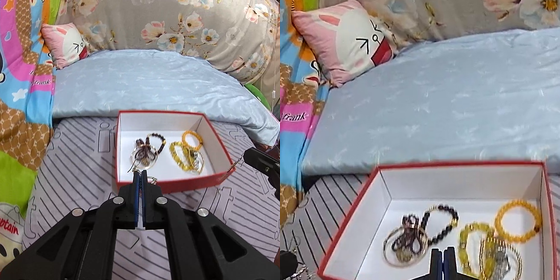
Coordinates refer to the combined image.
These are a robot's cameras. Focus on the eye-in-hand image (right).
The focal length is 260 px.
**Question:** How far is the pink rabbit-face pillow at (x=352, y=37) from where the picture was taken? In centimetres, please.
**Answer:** 93.1 cm

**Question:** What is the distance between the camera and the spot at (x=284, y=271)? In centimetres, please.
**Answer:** 15.7 cm

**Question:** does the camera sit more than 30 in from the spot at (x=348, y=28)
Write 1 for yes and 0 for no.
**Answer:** 1

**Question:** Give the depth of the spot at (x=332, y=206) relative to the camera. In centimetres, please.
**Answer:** 42.4 cm

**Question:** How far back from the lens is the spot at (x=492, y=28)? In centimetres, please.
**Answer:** 101.7 cm

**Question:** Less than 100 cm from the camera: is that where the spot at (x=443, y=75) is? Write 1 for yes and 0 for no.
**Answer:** 1

